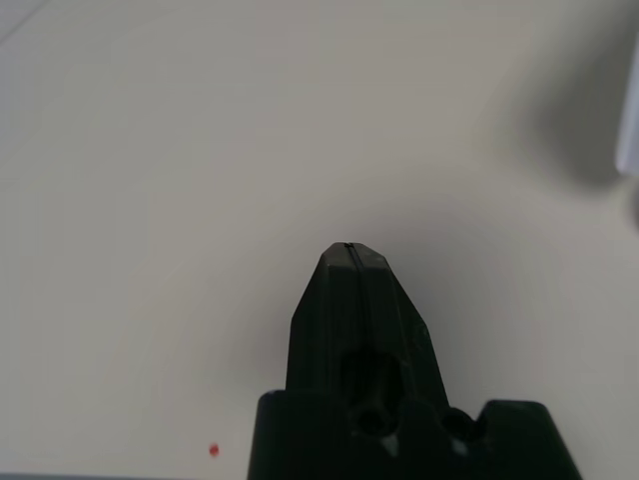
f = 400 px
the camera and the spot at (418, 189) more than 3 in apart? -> yes
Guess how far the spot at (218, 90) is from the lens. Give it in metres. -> 0.21
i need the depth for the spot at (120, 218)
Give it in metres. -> 0.21
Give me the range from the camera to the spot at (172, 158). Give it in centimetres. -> 21
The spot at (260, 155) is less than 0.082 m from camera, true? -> no
